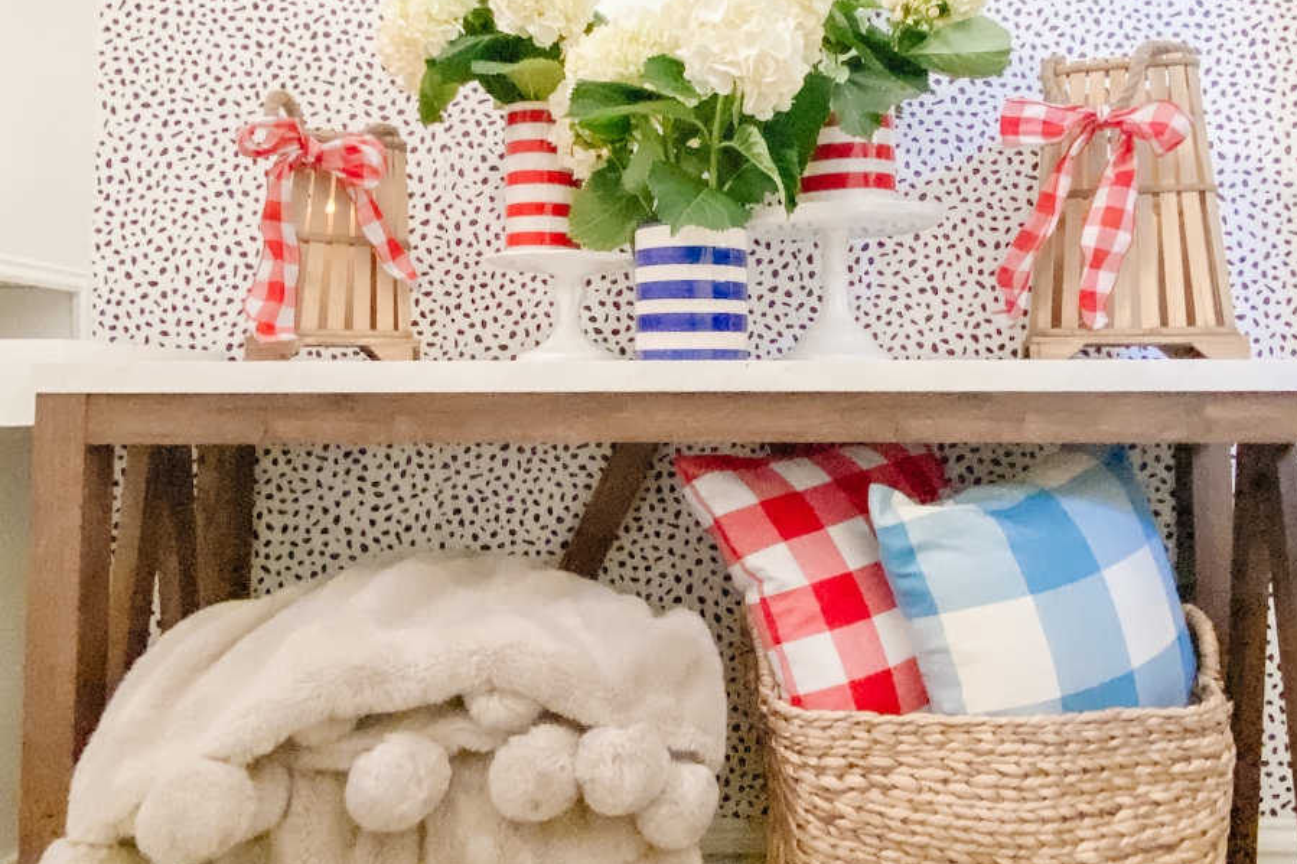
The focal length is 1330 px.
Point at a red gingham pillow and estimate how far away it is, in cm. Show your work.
Location: (818, 566)
Opposite edges: (774, 457), (880, 714)
Apparent size = sqrt((880 - 774)^2 + (714 - 457)^2) = 278 px
Physical size ≈ 31.9 cm
Distance from the camera = focal length * physical size / apparent size = 1330 * 31.9 / 278 = 152.6 cm
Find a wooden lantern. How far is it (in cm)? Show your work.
Location: (1164, 222)
Opposite edges: (1137, 49), (1144, 345)
Apparent size = sqrt((1144 - 1137)^2 + (345 - 49)^2) = 296 px
Physical size ≈ 38.7 cm
Distance from the camera = focal length * physical size / apparent size = 1330 * 38.7 / 296 = 173.9 cm
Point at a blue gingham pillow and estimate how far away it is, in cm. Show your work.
Location: (1039, 590)
Opposite edges: (877, 537), (1189, 636)
Apparent size = sqrt((1189 - 877)^2 + (636 - 537)^2) = 327 px
Physical size ≈ 35.8 cm
Distance from the camera = focal length * physical size / apparent size = 1330 * 35.8 / 327 = 145.6 cm
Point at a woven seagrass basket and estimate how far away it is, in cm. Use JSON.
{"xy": [1003, 857], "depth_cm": 140.4}
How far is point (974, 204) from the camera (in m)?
1.932
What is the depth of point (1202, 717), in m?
1.440
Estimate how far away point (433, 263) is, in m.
1.937
